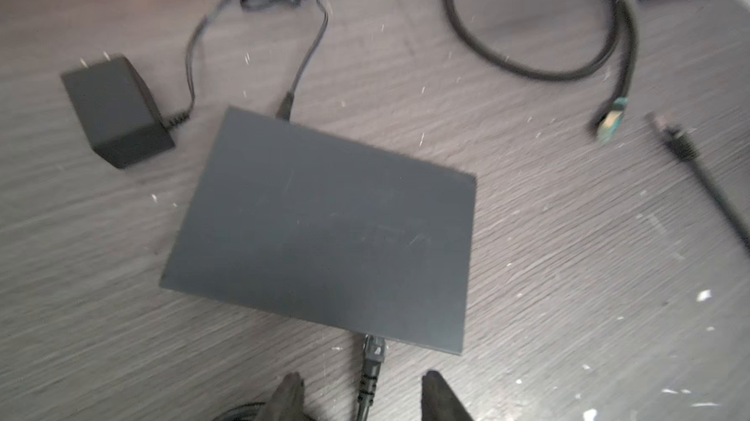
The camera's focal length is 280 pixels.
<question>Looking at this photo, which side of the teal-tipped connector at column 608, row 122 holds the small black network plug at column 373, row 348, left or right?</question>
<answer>Left</answer>
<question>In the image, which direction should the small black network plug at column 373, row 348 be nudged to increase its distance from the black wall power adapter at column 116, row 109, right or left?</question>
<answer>Right</answer>
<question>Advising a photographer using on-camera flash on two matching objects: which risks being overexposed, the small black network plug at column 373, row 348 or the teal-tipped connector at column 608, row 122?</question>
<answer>The small black network plug</answer>
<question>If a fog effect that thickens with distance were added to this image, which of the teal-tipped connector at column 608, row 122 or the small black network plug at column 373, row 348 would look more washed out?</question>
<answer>The teal-tipped connector</answer>
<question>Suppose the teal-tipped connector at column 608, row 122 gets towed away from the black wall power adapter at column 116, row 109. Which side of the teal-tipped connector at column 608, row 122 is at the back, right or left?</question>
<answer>Left</answer>
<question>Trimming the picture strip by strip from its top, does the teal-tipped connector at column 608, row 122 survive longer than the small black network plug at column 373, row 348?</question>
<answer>No</answer>
